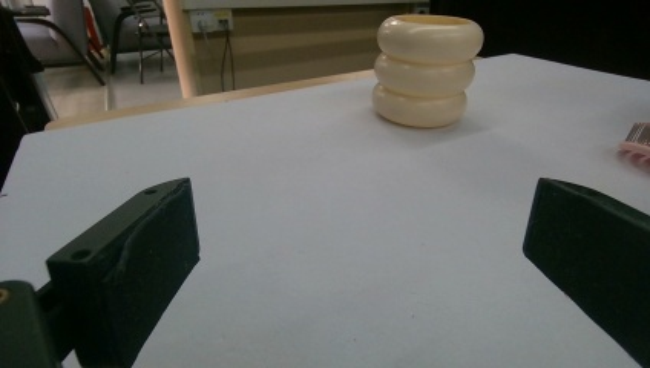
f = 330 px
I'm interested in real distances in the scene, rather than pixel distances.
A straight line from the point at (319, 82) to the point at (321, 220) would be thirty-nine centimetres long.
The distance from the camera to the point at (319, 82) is fifty-six centimetres.
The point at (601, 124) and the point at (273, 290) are forty-one centimetres apart.
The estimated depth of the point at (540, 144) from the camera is thirty-three centimetres.
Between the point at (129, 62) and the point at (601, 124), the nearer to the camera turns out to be the point at (601, 124).
